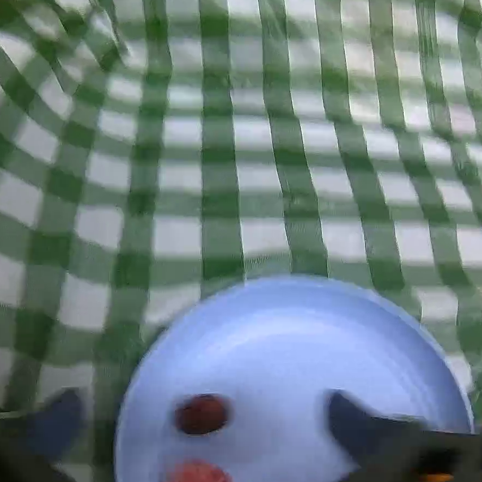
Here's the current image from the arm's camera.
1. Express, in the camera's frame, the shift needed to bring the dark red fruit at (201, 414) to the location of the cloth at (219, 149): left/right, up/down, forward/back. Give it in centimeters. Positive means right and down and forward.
+1.3, -18.1, +12.7
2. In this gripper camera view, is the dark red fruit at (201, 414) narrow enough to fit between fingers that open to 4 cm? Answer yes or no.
Yes
